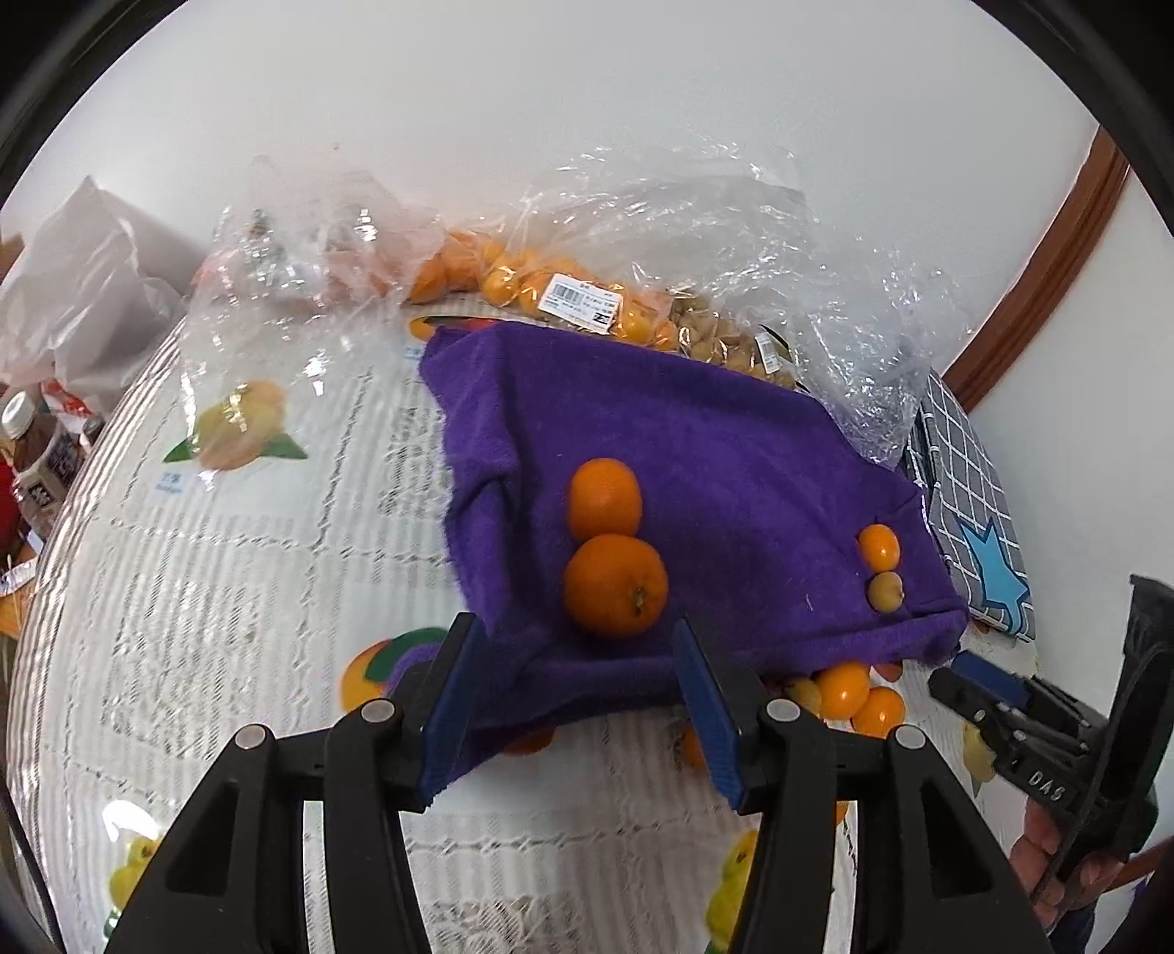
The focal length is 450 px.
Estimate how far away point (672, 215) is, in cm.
33.2
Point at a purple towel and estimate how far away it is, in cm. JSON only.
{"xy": [760, 498], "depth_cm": 28.0}
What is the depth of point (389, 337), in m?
0.267
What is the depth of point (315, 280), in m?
0.211
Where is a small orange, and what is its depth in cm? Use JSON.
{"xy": [605, 501], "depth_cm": 19.0}
